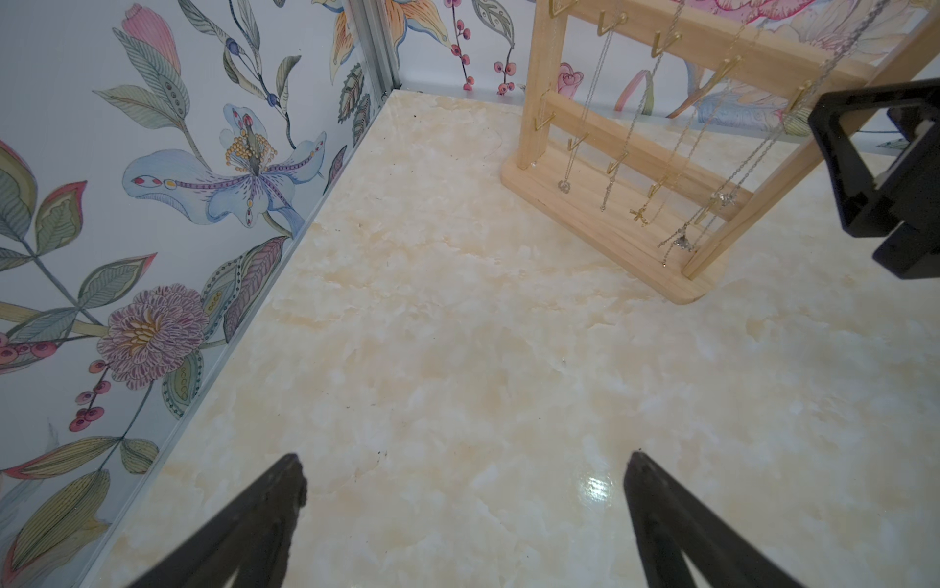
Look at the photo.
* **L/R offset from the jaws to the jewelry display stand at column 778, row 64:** 17.7 cm right
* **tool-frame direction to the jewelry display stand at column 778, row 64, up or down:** up
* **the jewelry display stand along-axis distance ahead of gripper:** 15.6 cm
